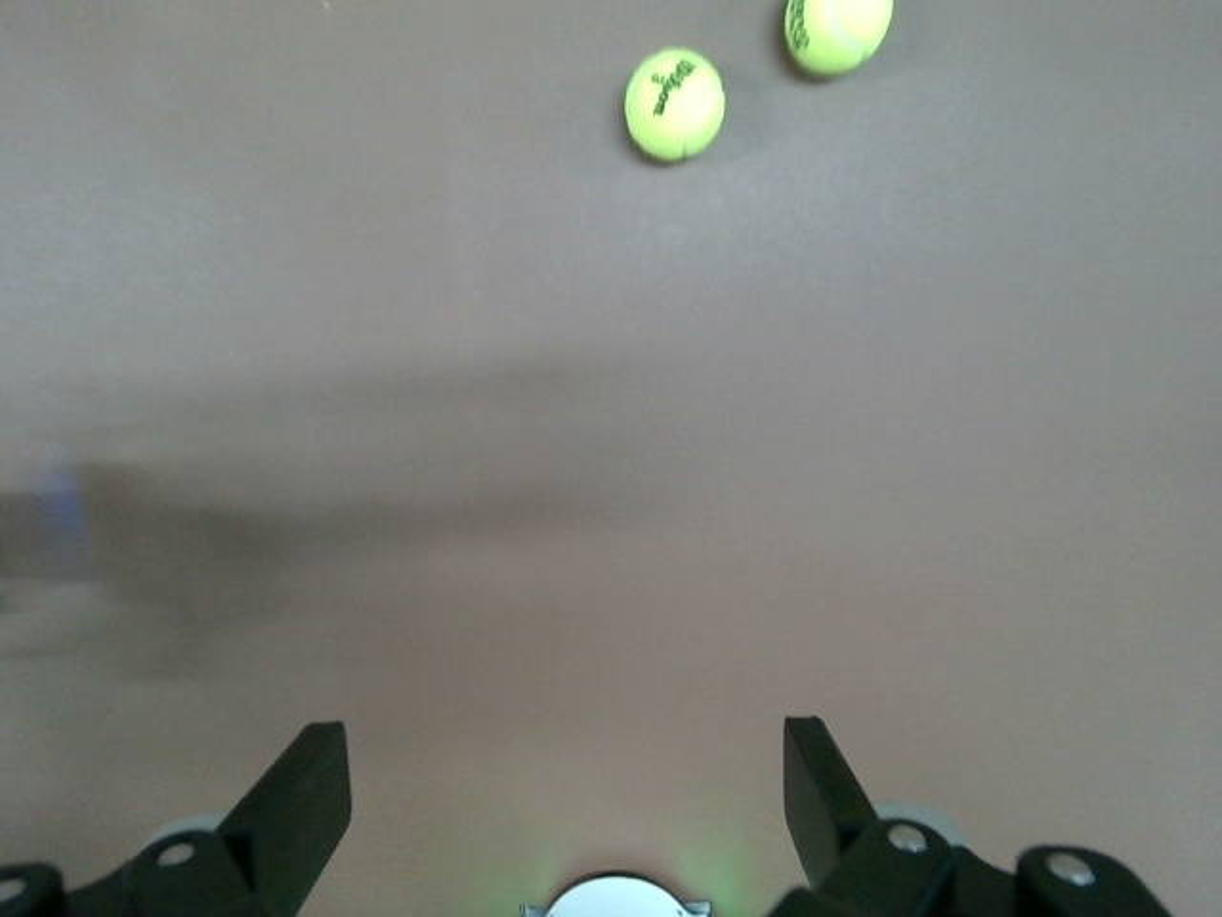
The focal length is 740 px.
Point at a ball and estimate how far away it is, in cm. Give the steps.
Location: (676, 96)
Edges: (625, 105), (724, 105)
Size in pixels = 724 − 625 = 99 px
True size ≈ 6.7 cm
Distance = focal length × true size / size in pixels = 740 × 6.7 / 99 = 50.1 cm
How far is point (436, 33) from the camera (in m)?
0.523
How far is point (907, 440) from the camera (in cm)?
59.6
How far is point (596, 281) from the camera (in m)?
0.568
